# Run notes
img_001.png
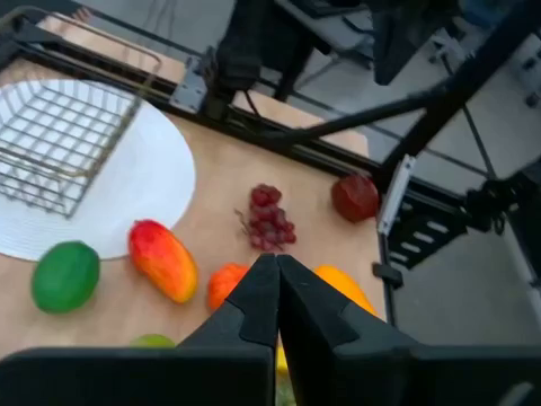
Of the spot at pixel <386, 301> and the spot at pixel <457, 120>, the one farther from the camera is the spot at pixel <457, 120>.
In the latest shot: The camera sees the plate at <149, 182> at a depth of 560 mm.
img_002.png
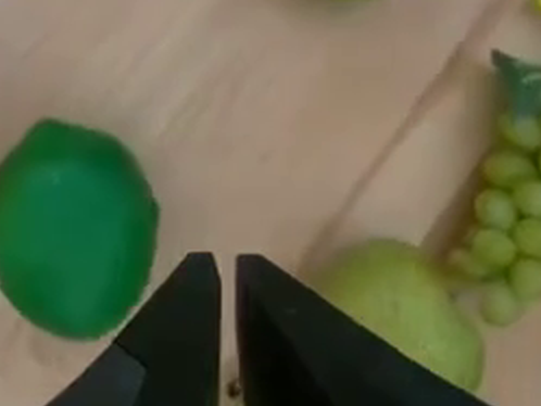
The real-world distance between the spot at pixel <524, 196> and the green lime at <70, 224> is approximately 208 mm.
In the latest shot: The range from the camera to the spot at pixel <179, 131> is 319 mm.
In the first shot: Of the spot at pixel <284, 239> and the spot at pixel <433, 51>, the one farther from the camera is the spot at pixel <433, 51>.
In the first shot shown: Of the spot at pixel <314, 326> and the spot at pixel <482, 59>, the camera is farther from the spot at pixel <482, 59>.
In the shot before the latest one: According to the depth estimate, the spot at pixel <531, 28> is 531 mm from the camera.
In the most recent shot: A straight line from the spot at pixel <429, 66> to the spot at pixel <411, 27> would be 21 mm long.
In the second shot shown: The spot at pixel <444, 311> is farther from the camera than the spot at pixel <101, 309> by 46 mm.
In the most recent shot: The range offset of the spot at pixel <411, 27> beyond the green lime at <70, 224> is 100 mm.
